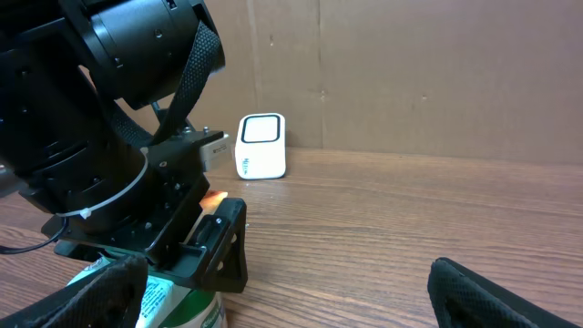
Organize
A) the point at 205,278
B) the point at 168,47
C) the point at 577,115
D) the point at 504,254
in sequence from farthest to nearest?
the point at 577,115, the point at 504,254, the point at 205,278, the point at 168,47

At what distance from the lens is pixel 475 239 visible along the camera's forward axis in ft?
1.186

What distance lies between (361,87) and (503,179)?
289mm

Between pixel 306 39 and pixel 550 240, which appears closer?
pixel 550 240

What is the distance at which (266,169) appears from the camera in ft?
1.741

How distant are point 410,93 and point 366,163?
0.153m

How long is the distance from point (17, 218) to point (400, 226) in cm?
59.9

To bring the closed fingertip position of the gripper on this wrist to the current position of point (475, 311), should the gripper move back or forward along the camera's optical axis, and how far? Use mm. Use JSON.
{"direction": "back", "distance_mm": 22}

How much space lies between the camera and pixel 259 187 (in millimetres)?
518

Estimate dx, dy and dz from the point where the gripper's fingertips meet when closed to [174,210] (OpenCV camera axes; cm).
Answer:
(-6.9, -0.6, 8.4)

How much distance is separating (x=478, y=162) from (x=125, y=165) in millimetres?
581

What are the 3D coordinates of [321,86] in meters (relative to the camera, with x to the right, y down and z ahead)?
(0.065, -0.156, 0.598)

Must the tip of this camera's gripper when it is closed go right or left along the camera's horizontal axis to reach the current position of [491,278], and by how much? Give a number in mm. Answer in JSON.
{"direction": "right", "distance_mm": 213}

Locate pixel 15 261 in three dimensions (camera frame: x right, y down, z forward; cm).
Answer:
(-35.7, 12.9, 38.3)

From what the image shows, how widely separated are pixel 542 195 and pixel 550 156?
0.131 metres

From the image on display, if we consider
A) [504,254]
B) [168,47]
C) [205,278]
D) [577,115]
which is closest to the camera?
[168,47]

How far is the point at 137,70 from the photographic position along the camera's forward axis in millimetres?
148

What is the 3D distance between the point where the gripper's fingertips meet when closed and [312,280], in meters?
0.249

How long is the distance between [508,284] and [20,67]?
416 millimetres

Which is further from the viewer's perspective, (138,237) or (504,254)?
(504,254)

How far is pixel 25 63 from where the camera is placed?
0.128 meters

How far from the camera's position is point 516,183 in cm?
46.9

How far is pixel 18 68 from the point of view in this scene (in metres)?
0.127

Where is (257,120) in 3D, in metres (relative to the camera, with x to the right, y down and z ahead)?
(-0.061, -0.083, 0.577)

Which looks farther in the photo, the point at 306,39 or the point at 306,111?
the point at 306,111

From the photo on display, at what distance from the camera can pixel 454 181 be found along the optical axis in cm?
48.8

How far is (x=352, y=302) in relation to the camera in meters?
0.294
